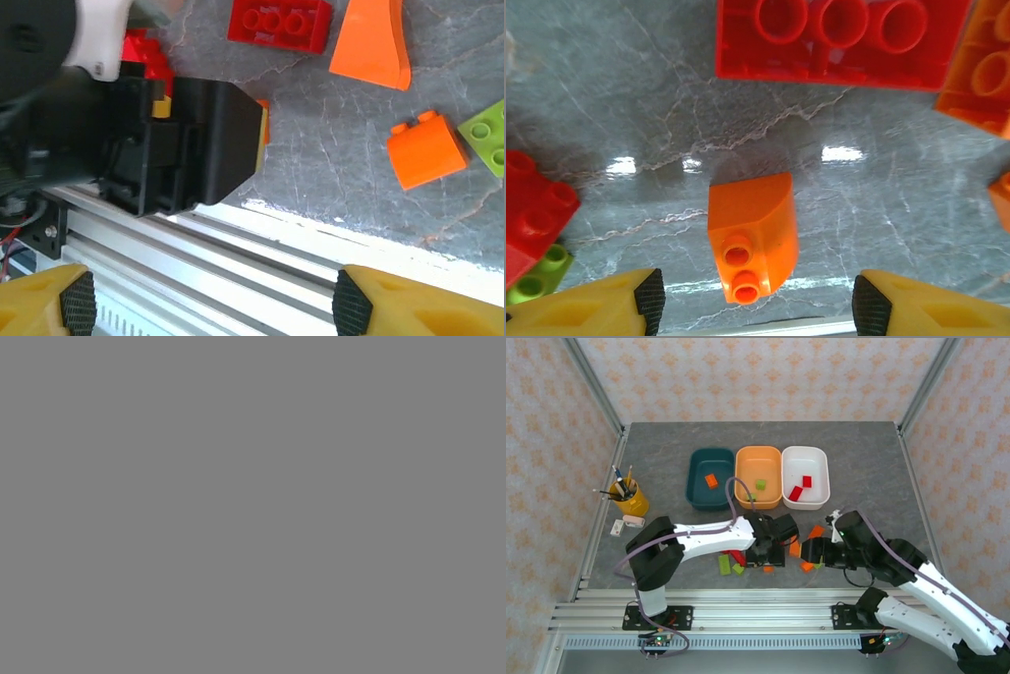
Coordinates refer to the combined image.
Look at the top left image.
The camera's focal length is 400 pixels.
1. Before grasping the aluminium rail near (289,266), does the gripper need to go left?
No.
2. how far r the fingers from the red flat brick near (279,23)
(in cm) Just the number.
20.4
3. How far are the tips of the gripper jaws from the lime green plate near (503,132), in cm? Just the number.
18.2
4. Approach-axis distance from fingertips to the small orange block near (426,151), please. (in cm) Just the number.
10.9
5. Along the approach direction, how far must the gripper still advance to reach the aluminium rail near (289,266), in cm? Just the number.
14.5
6. How far to the left or right of where the gripper is pointing is the small orange block near (426,151), in cm? Just the number. Use signs: + is right.
10.9
